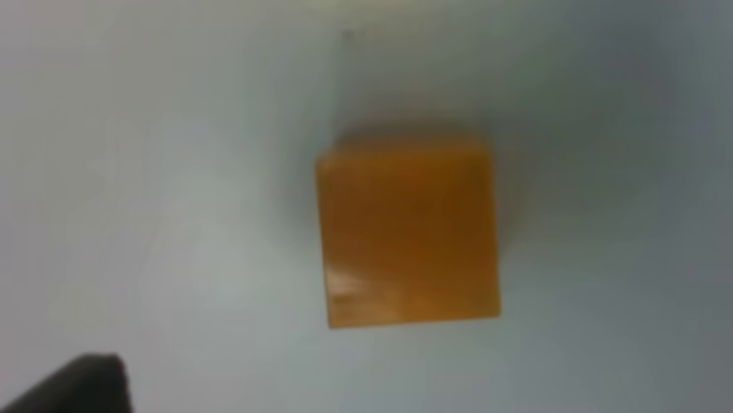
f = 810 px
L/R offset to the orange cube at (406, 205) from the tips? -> left: 0.6 cm
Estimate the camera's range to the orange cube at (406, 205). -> 18.5 cm
